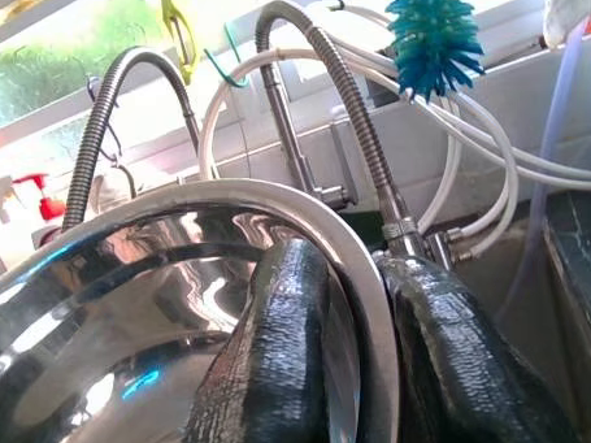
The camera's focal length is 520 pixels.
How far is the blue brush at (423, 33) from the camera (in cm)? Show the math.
Actual size ~ 4.8 cm
Edge pixels: (395, 39), (472, 24)
Size in pixels = sqrt((472 - 395)**2 + (39 - 24)**2) = 78 px
Distance from the camera = focal length * actual size / size in pixels = 520 * 4.8 / 78 = 32.0 cm
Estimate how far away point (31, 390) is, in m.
0.163
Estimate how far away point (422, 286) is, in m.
0.082
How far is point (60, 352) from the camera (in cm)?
16.7
